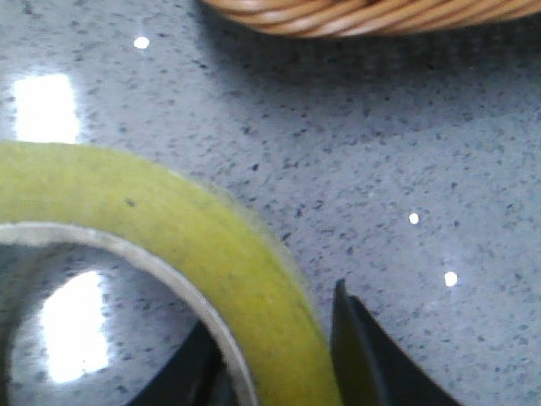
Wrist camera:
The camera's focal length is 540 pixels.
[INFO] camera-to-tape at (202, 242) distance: 9 cm
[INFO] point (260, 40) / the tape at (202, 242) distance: 12 cm
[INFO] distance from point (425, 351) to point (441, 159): 7 cm
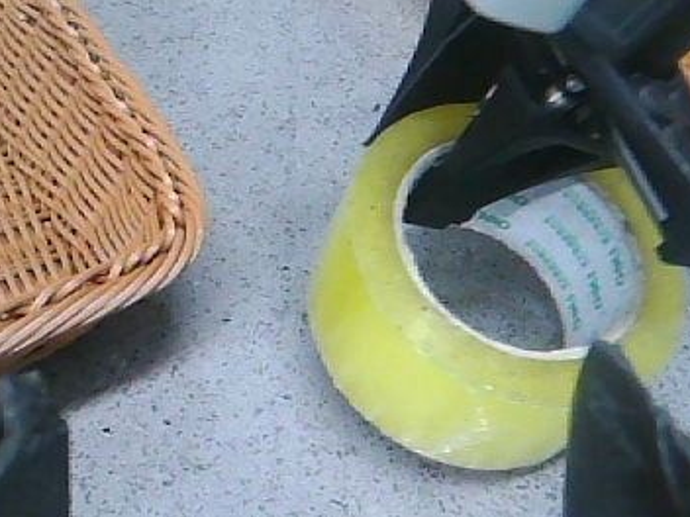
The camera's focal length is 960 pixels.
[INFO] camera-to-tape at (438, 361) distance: 27 cm
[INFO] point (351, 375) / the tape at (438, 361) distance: 4 cm
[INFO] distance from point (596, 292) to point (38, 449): 24 cm
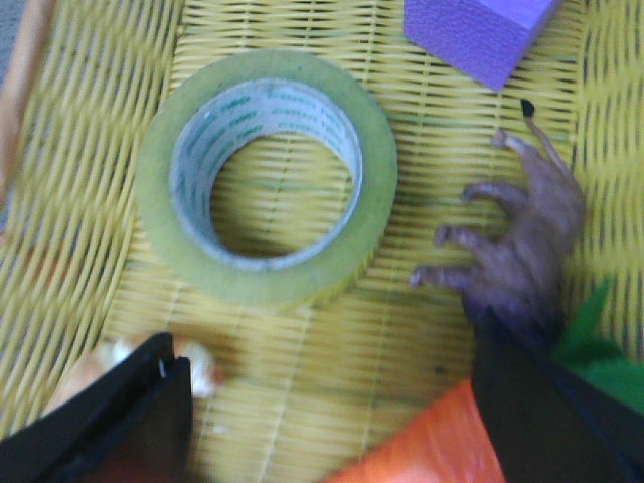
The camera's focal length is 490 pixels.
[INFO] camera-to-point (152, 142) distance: 21 cm
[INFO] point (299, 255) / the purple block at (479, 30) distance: 13 cm
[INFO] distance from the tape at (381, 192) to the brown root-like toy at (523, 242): 7 cm
